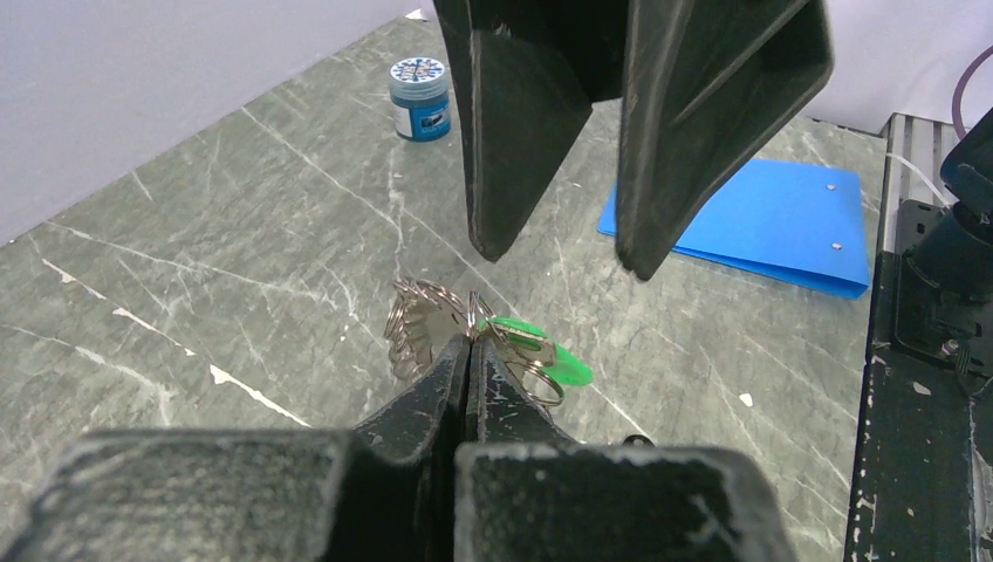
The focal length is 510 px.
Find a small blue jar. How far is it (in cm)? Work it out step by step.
Location: (418, 75)
Endpoints: (417, 58), (422, 141)
Apparent size = √((422 − 417)² + (141 − 58)²) = 83 px
Real size ≈ 8.8 cm
Depth = focal length × real size / apparent size = 510 × 8.8 / 83 = 54.1 cm
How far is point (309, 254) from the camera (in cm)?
45.8
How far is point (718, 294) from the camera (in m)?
0.428
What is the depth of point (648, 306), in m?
0.419
